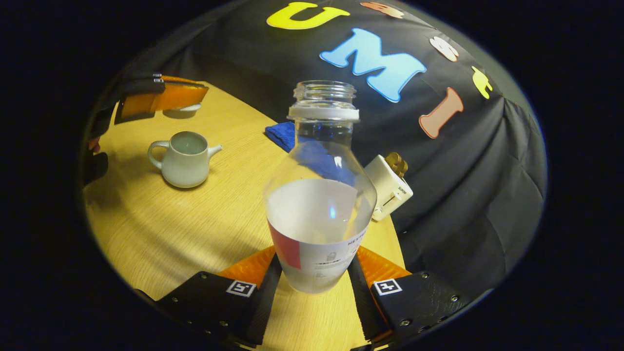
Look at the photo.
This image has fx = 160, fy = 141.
Operator: What's the range from the camera to the open white ceramic teapot at (184,160), in centimetres? Tell me briefly.
Robot: Around 15.1 cm.
Operator: Is the spot at pixel (243,73) less than 77 cm away from where the picture was taken? Answer yes or no.
Robot: yes
Operator: Pick the nearer of the spot at pixel (311,173) and the spot at pixel (194,155). Answer in a sentence.
Robot: The spot at pixel (311,173) is closer to the camera.
Operator: The spot at pixel (429,265) is how far from the camera, in centimetres? Answer in a sentence.
Robot: Its depth is about 45.1 cm.
Operator: Compute the norm of the vector from the spot at pixel (429,265) to the open white ceramic teapot at (184,160). Measure in centimetres. Answer in a sentence.
Robot: That's roughly 89.4 cm.
Operator: Depth to the spot at pixel (305,240), please. Measure in centimetres. Tell me briefly.
Robot: Around 7.3 cm.
Operator: Estimate the camera's range to the spot at pixel (187,211). Measure in centimetres. Answer in a sentence.
Robot: It's 16.6 cm away.
Operator: How far from the camera would you say the spot at pixel (229,136) is, in centimetres? Answer in a sentence.
Robot: Its depth is about 34.6 cm.
